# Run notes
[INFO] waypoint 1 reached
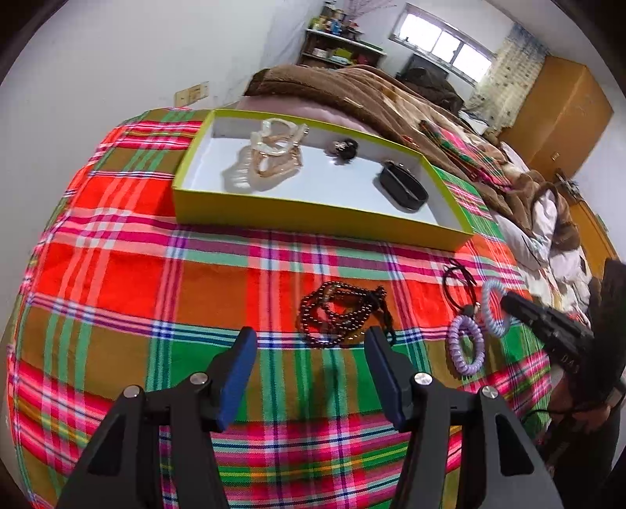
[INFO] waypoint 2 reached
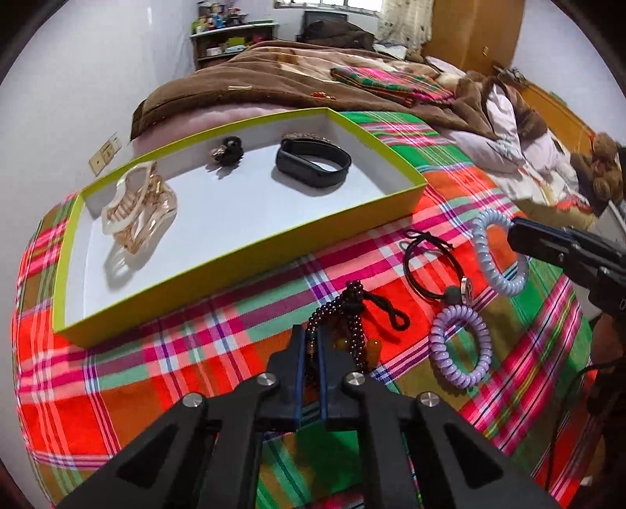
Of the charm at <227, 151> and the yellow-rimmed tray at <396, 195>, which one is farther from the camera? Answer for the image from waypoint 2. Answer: The charm, it's more distant.
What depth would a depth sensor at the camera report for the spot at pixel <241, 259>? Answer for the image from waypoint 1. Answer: Close to 15.5cm.
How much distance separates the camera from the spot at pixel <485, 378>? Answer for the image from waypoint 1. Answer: Its depth is about 15.9cm.
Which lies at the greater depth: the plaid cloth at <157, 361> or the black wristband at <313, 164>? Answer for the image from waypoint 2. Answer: Probably the black wristband.
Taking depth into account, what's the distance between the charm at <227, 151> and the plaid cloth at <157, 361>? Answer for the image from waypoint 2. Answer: Roughly 18.0cm in a straight line.
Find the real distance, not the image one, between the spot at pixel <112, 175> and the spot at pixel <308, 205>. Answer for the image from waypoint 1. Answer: Looks like 19.2cm.
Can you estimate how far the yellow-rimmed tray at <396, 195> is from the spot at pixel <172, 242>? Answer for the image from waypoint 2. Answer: Around 15.9cm, point to point.
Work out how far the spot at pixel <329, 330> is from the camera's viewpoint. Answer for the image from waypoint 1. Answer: The camera is 14.7cm from the spot at pixel <329, 330>.
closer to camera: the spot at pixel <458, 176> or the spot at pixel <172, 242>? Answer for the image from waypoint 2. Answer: The spot at pixel <172, 242> is nearer.
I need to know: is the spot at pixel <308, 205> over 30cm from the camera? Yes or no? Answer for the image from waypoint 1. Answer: no
